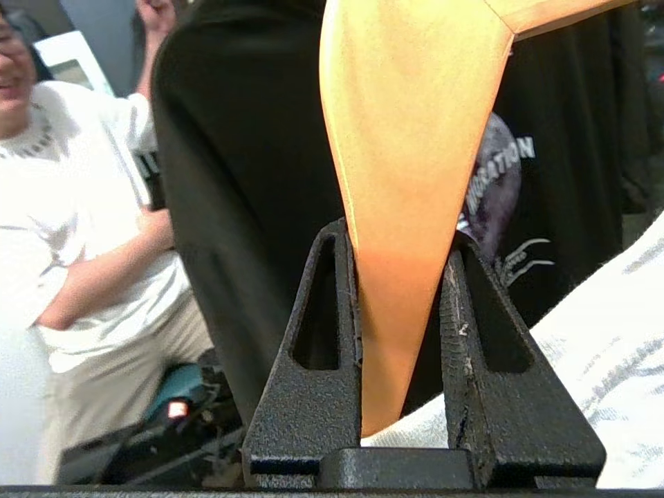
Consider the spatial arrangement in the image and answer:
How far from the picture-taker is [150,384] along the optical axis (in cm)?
110.0

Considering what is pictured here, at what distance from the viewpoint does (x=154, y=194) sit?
1.195 meters

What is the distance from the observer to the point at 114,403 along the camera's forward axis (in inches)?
41.24

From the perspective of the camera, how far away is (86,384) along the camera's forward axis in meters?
1.023

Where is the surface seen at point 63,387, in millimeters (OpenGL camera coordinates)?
(-602, -312, -1023)

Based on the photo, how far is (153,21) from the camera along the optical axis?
1.260 m

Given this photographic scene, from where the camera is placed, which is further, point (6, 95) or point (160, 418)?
point (6, 95)

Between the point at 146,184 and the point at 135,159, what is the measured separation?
0.076 metres

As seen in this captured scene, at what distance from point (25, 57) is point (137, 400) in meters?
0.783

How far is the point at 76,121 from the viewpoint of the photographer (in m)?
1.121

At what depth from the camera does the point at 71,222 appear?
1.019 metres

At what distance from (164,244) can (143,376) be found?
0.321 metres

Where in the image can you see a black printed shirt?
[245,173]

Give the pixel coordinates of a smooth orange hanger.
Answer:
[408,173]

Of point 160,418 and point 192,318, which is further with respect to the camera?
point 192,318

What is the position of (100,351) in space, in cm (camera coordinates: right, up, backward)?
(-53.0, -23.6, -104.3)

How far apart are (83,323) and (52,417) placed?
21.4cm

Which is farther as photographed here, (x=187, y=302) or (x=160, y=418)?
(x=187, y=302)

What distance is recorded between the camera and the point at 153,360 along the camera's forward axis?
1.100 meters
